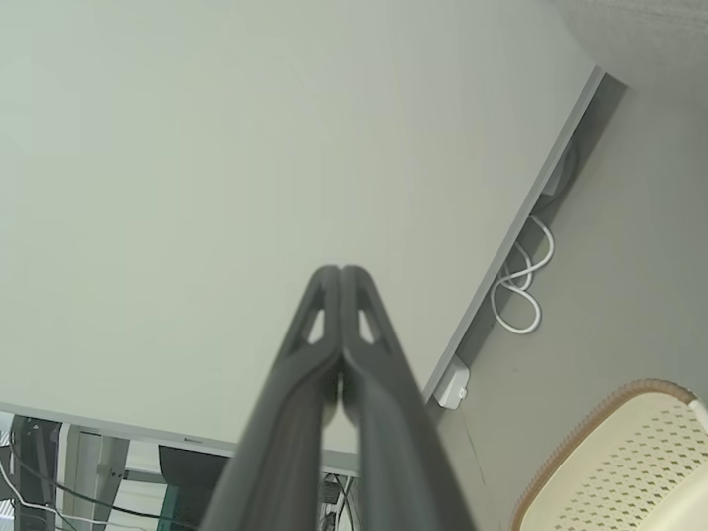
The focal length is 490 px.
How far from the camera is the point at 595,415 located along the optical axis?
1.474ft

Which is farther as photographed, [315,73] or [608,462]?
[315,73]

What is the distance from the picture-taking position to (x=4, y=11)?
0.577 metres

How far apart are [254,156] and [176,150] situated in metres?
0.111

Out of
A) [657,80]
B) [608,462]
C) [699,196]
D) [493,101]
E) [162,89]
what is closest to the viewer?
[657,80]

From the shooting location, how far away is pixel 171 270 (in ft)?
2.554

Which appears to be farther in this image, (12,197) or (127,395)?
(127,395)

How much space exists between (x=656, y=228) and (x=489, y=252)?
0.857 feet

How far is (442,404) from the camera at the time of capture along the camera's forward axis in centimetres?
98.3

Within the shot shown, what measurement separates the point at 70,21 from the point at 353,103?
14.91 inches

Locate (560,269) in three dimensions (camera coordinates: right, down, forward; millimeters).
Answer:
(333, 7, 786)

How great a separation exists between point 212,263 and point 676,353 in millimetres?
651

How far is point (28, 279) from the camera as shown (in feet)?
2.501

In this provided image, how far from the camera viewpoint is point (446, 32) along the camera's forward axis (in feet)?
2.133

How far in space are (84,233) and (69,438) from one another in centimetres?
52.8

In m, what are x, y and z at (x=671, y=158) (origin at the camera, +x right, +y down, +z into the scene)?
(0.415, -0.140, 0.628)

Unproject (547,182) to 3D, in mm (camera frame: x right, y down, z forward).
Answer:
(309, -134, 777)

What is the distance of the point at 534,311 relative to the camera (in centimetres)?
82.5

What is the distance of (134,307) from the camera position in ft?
2.643

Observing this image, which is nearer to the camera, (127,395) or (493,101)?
(493,101)

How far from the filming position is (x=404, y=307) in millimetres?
861

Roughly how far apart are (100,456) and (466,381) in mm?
891

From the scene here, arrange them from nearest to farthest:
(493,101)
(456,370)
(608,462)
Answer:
1. (608,462)
2. (493,101)
3. (456,370)
